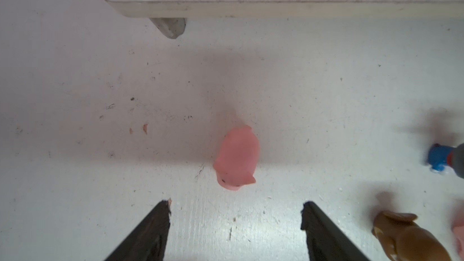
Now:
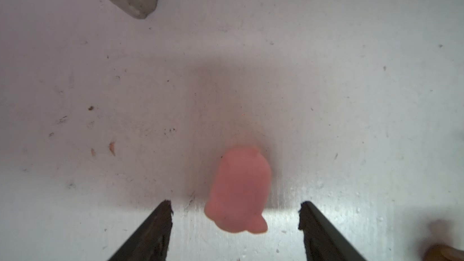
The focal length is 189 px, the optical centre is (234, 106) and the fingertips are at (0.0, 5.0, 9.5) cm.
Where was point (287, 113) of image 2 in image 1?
[273, 108]
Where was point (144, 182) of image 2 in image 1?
[166, 154]
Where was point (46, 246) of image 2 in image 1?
[88, 202]
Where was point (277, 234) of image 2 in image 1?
[264, 198]
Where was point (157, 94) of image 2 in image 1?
[180, 90]
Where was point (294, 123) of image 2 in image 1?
[278, 115]
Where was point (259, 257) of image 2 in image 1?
[250, 216]
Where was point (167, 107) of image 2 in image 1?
[187, 100]
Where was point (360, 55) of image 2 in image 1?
[324, 69]
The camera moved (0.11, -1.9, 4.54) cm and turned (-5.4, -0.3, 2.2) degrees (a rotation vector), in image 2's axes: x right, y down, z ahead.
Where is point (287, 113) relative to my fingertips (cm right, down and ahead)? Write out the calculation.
Match in image 1: (273, 108)
Lens distortion: small
Corrected for the turn = (273, 108) rotated by (5.4, 0.3, -2.2) degrees = (274, 89)
Disparity in y = 89 - 113 = -24 px
Pixels from centre = 89 - 106 = -17 px
Depth = (focal length · move down - pixels from centre · move ahead) / disparity = (189 · (-1.9) - (-17) · 4.54) / (-24) = (-359.1 - (-77.18)) / (-24) = -281.92 / (-24) = 11.7 cm
Right of the camera = (x - centre x) · depth / focal length = (287 - 234) · 11.7 / 189 = 3.3 cm
Down from the camera = (y - centre y) · depth / focal length = (113 - 106) · 11.7 / 189 = 0.4 cm
Offset = (right, down, depth) - fingertips = (3.3, 0.4, 11.7) - (0.0, 5.0, 9.5) = (3.3, -4.6, 2.2) cm
Would closing now pinch that exact spot? no
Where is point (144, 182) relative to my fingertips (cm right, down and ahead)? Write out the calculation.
Match in image 1: (166, 154)
Lens distortion: small
Corrected for the turn = (166, 154) rotated by (5.4, 0.3, -2.2) degrees = (170, 138)
Disparity in y = 138 - 182 = -44 px
Pixels from centre = 138 - 106 = 32 px
Depth = (focal length · move down - pixels from centre · move ahead) / disparity = (189 · (-1.9) - 32 · 4.54) / (-44) = (-359.1 - 145.28) / (-44) = -504.38 / (-44) = 11.5 cm
Right of the camera ≈ -5.6 cm
Down from the camera ≈ 4.3 cm
Offset = (right, down, depth) - fingertips = (-5.6, 4.3, 11.5) - (0.0, 5.0, 9.5) = (-5.6, -0.7, 2.0) cm
Would closing now pinch that exact spot? no
